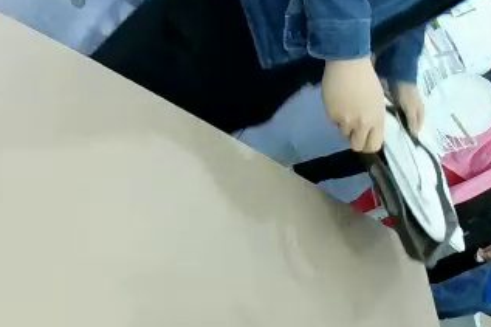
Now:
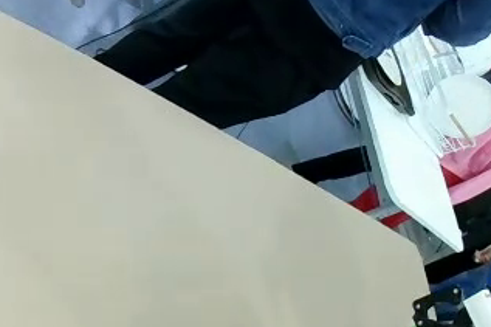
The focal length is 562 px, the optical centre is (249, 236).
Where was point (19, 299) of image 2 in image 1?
[19, 301]
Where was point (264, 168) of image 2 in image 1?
[264, 168]
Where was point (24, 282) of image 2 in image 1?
[23, 284]
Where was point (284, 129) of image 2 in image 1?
[285, 129]
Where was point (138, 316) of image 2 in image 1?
[138, 317]
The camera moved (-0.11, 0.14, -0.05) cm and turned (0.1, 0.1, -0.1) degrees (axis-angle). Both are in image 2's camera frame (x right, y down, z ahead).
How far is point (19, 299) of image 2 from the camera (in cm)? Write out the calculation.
In image 1: (19, 301)
Lens distortion: too large to triangulate
Estimated depth: about 41.1 cm
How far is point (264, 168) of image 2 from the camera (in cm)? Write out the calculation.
In image 1: (264, 168)
Lens distortion: small
With the camera's turn undone = (264, 168) rotated by (-0.1, -0.1, 0.1) degrees = (263, 169)
Disparity in x = 263 - 264 = -1 px, too small to triangulate
Estimated depth: about 79.3 cm
